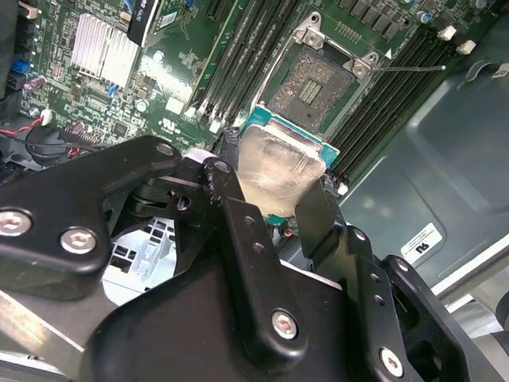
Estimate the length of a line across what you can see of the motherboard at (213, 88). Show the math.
Physical size: about 34.5 cm
Edges: (24, 88), (433, 88)
Apparent size = 433 - 24 = 409 px
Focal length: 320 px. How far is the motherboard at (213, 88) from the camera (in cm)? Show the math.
Depth = focal length * physical size / apparent size = 320 * 34.5 / 409 = 27.0 cm
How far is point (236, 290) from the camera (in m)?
0.069
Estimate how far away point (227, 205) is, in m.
0.089
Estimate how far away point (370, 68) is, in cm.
24.9
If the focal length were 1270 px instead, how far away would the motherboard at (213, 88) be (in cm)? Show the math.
Depth = focal length * physical size / apparent size = 1270 * 34.5 / 409 = 107.1 cm
